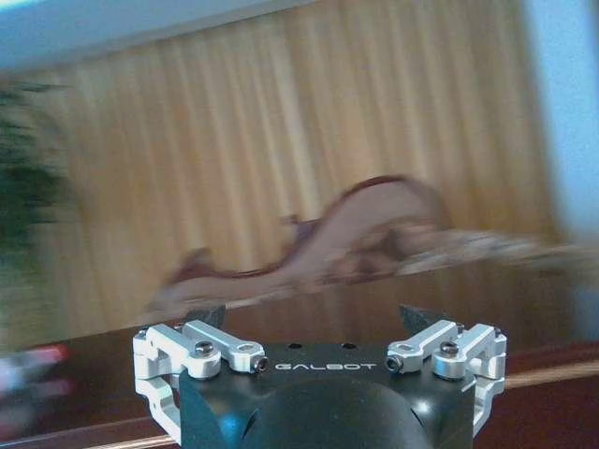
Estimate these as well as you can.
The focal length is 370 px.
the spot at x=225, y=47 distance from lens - 7.6 ft
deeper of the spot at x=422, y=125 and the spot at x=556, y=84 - the spot at x=422, y=125
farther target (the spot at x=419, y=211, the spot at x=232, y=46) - the spot at x=232, y=46
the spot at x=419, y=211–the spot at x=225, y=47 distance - 5.2 ft
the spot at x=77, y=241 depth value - 7.8 ft
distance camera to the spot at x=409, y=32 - 7.4 ft
